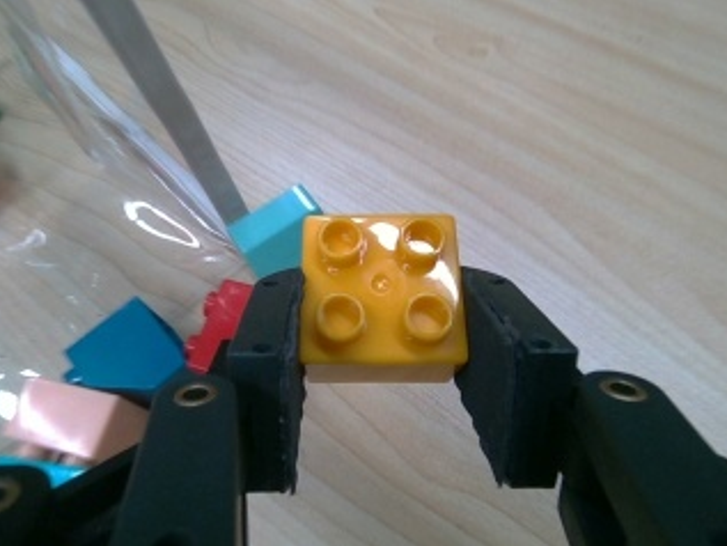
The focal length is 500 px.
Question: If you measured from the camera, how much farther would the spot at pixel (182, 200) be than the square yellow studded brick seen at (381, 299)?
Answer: Around 12.1 cm deeper.

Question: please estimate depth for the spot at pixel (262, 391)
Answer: I'd estimate 7.2 cm.

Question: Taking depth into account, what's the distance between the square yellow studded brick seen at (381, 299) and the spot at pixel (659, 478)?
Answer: The distance is about 5.2 cm.

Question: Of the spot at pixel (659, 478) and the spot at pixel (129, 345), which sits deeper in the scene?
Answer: I think the spot at pixel (129, 345).

